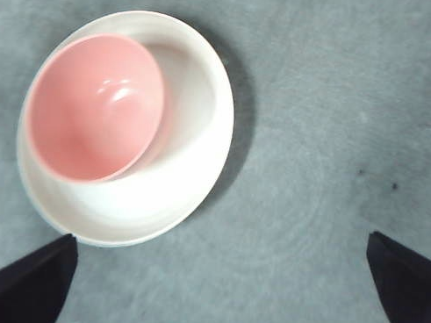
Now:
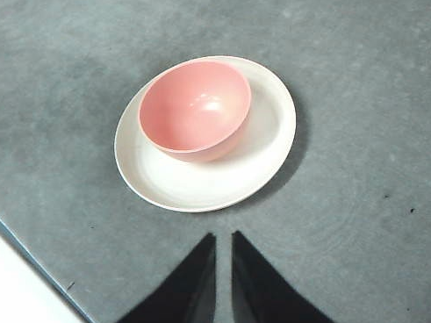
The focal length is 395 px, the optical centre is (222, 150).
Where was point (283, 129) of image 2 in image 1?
[220, 103]
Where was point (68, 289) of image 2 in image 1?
out of view
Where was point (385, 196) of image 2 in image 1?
[360, 172]
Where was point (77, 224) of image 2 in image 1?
hidden
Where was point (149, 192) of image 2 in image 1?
[79, 220]
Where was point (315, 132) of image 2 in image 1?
[262, 98]
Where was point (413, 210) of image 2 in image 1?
[395, 186]
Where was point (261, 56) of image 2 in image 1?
out of view
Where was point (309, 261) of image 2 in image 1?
[280, 272]
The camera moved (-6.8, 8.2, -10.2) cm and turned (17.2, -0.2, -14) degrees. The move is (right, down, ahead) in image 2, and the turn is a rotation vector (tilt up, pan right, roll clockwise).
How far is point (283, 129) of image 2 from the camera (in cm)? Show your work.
Same point in image 1: (220, 103)
Lens distortion: small
Without the rotation = (220, 103) rotated by (-17.2, 0.2, 14) degrees = (218, 222)
Disparity in y = 222 - 129 = 93 px
Pixels from centre = 222 - 150 = 72 px
Depth = (focal length * move down - pixels from centre * move ahead) / disparity = (395 * 8.2 - 72 * (-10.2)) / 93 = (3239 - (-734.4)) / 93 = 3973.4 / 93 = 42.7 cm
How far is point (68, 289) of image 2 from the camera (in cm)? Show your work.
Same point in image 1: out of view, so can't triangulate
Depth by eye: about 39.2 cm
